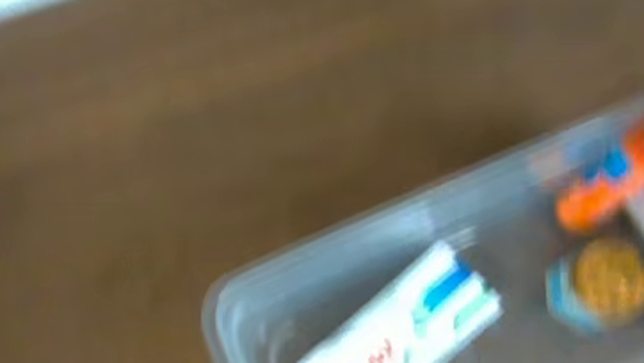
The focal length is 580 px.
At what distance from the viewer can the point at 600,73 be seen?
0.421 meters

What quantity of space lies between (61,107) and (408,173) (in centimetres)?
25.9

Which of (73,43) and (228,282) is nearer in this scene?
(228,282)

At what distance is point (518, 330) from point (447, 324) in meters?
0.059

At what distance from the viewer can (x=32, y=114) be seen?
424 millimetres

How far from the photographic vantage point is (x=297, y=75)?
428 millimetres

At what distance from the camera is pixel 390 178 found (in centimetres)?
39.7

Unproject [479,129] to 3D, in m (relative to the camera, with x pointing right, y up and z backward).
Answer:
(0.108, 0.035, -0.410)

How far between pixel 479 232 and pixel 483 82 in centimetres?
11.0

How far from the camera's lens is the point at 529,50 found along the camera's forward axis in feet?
1.408

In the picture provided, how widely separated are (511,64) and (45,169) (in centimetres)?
34.3

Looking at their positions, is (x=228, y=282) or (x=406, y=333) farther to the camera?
(x=228, y=282)

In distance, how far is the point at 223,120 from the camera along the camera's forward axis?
41.8 centimetres

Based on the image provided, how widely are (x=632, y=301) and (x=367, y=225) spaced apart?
157 mm

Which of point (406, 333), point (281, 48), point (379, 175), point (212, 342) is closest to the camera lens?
point (406, 333)

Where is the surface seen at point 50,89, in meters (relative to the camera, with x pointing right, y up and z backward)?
(-0.206, 0.069, -0.431)

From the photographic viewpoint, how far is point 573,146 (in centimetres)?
38.1

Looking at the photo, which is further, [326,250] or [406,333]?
[326,250]

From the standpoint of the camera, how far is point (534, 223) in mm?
385

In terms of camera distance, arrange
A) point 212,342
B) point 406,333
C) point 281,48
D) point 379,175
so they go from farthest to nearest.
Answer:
point 281,48, point 379,175, point 212,342, point 406,333

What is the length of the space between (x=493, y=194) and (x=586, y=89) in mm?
104

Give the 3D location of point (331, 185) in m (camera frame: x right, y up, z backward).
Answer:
(0.006, -0.004, -0.398)

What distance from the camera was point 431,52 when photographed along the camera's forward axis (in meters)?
0.431
